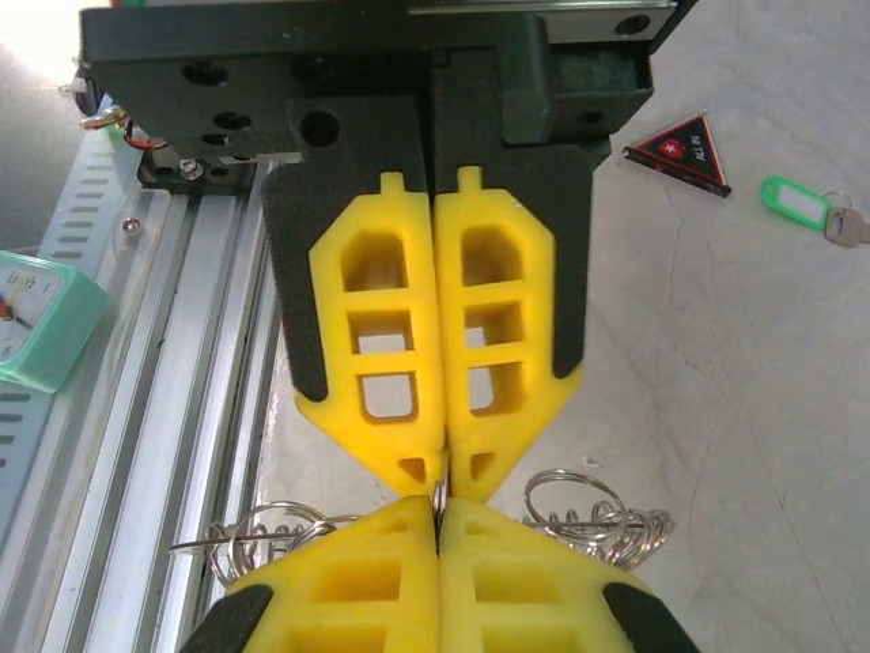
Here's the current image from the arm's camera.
Knock the light green key located at <795, 204> into the teal clock located at <34, 320>: which way does the teal clock located at <34, 320> go on camera, right or left? left
If you convert top-origin pixel y to y-up coordinates using y' = height - y, which has the smaller y', the light green key located at <795, 204> or the teal clock located at <34, 320>? the teal clock
Camera's view: is rightward or leftward the way to push the teal clock located at <34, 320> so it ends up touching the light green key located at <795, 204>? rightward
With y pointing up, when moving the mouse from the light green key located at <795, 204> to the teal clock located at <34, 320>, is the vertical offset positive or negative? negative
